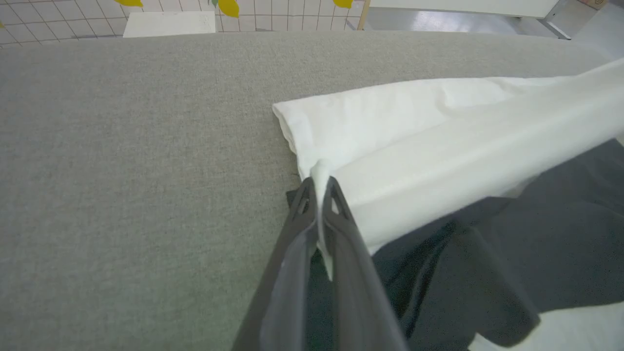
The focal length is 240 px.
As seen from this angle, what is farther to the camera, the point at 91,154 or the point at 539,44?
the point at 539,44

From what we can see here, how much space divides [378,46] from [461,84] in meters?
0.11

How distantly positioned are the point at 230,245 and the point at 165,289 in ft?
0.13

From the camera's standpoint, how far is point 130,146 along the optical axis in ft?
0.57

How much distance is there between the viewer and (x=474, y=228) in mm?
165

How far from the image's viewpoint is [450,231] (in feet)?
0.55

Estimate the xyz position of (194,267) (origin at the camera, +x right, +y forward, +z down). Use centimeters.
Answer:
(-6.8, 13.9, 5.9)

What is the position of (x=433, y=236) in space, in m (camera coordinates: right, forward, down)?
(0.085, 0.164, 0.049)

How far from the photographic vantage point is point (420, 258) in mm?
153

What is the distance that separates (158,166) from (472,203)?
23.2 cm

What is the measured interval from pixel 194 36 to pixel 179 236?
23.0 cm

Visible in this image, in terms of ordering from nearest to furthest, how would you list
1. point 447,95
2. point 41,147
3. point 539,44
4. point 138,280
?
point 138,280
point 41,147
point 447,95
point 539,44

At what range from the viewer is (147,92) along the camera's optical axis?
0.20m

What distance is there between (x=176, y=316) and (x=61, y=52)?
0.29 m

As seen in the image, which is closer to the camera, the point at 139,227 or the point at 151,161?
the point at 139,227

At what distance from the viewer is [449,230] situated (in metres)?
0.17

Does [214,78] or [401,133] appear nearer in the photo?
[401,133]

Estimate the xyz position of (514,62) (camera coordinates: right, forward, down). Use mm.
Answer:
(276, 314, -141)

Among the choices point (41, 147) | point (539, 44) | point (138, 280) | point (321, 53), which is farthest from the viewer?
point (539, 44)

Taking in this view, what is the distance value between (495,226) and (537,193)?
59mm

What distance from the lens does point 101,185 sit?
0.16 meters

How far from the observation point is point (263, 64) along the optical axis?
9.56 inches

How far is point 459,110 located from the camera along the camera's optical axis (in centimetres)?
21.4
